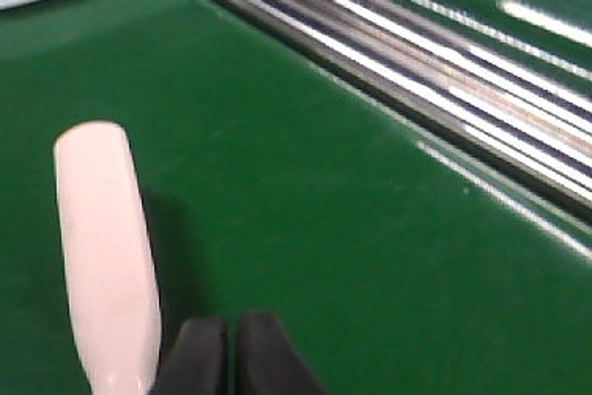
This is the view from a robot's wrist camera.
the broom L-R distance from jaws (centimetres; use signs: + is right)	-5
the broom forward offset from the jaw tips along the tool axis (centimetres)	20
